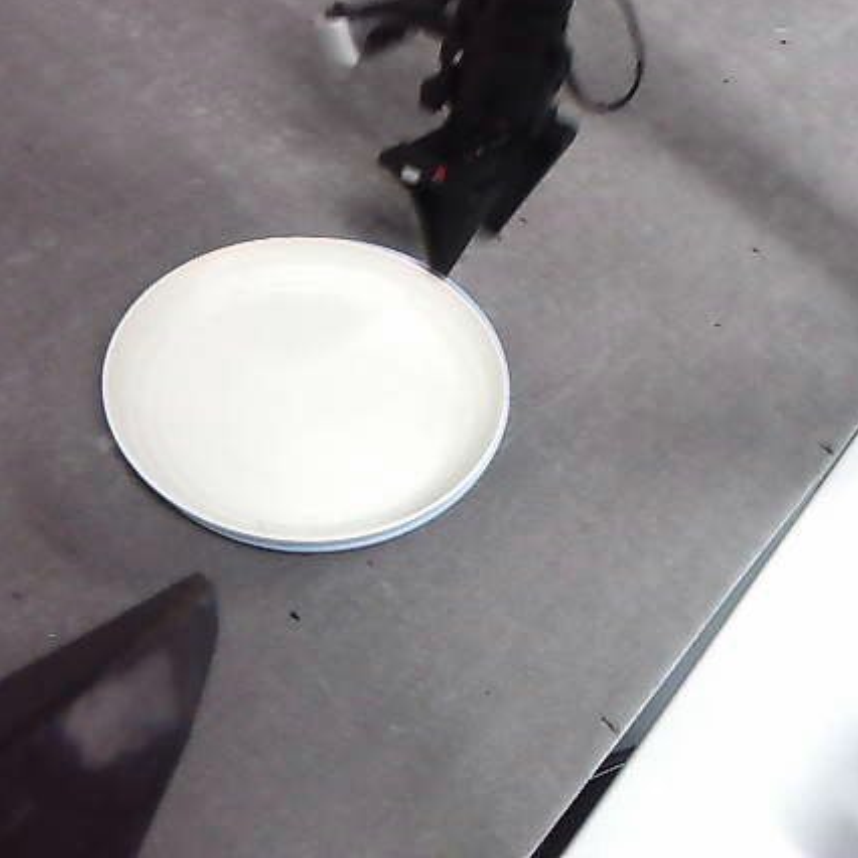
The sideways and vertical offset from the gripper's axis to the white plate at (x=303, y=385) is 5.6 in left and 4.4 in down.
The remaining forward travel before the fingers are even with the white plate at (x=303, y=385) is 14.4 in.
